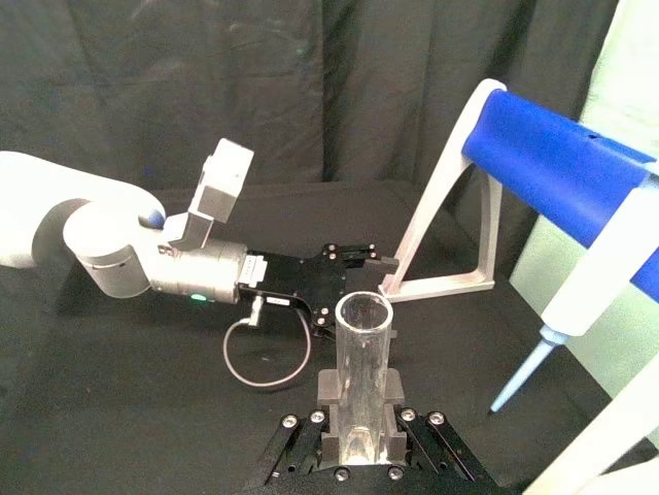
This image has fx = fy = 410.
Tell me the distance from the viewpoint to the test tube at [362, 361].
I'd estimate 12.9 centimetres.
